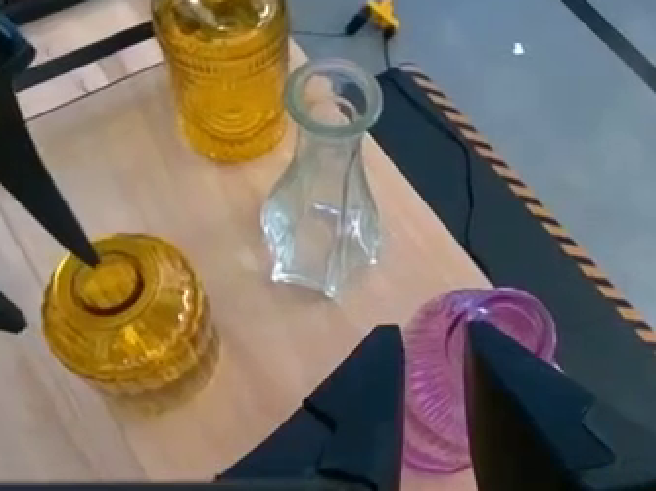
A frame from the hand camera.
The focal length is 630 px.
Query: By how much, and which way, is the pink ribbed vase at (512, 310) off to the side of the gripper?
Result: right: 3.5 cm
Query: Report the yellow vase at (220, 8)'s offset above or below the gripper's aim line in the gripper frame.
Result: up: 5.4 cm
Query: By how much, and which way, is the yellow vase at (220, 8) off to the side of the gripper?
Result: left: 7.9 cm
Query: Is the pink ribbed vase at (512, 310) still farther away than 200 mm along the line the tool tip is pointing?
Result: no
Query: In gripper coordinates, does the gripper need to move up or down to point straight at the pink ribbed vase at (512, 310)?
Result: down
